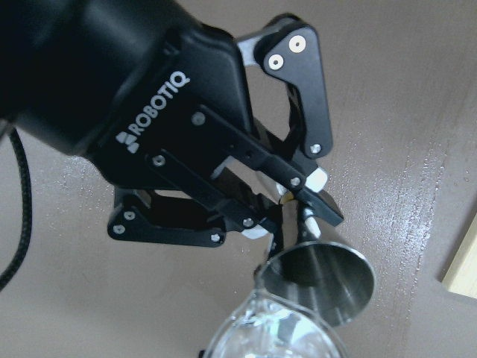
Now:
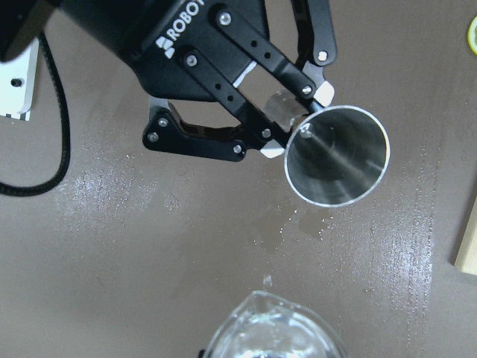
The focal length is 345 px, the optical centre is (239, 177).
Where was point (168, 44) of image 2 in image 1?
[130, 139]
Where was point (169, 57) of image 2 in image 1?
[133, 152]
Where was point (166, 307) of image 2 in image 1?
[152, 306]
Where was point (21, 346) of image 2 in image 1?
[11, 333]
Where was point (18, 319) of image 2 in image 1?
[6, 309]
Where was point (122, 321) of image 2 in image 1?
[109, 316]
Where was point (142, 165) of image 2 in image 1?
hidden
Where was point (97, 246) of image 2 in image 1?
[81, 246]
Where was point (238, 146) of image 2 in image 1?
[217, 235]
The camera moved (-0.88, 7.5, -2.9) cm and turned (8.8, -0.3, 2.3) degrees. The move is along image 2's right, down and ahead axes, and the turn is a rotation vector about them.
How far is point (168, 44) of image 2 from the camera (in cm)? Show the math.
Match in image 1: (130, 139)
Lens distortion: small
Corrected for the turn = (130, 139) rotated by (-8.8, 0.3, -2.3) degrees = (132, 196)
Parallax in y = 196 - 44 = 152 px
Pixels from centre = 196 - 177 = 19 px
Depth = (focal length * move down - pixels from centre * move ahead) / parallax = (345 * 7.5 - 19 * (-2.9)) / 152 = (2587.5 - (-55.1)) / 152 = 2642.6 / 152 = 17.4 cm
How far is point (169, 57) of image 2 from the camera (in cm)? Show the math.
Match in image 1: (133, 152)
Lens distortion: small
Corrected for the turn = (133, 152) rotated by (-8.8, 0.3, -2.3) degrees = (135, 209)
Parallax in y = 209 - 57 = 152 px
Pixels from centre = 209 - 177 = 32 px
Depth = (focal length * move down - pixels from centre * move ahead) / parallax = (345 * 7.5 - 32 * (-2.9)) / 152 = (2587.5 - (-92.8)) / 152 = 2680.3 / 152 = 17.6 cm
